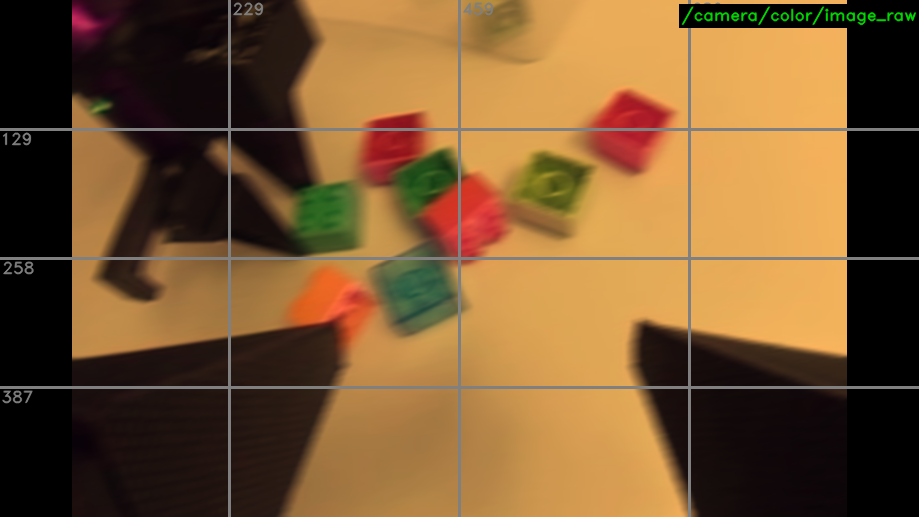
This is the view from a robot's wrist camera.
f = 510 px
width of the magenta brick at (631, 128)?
~0.035 m
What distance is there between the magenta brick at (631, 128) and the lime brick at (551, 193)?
~0.057 m
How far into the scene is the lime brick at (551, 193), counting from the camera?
~0.248 m
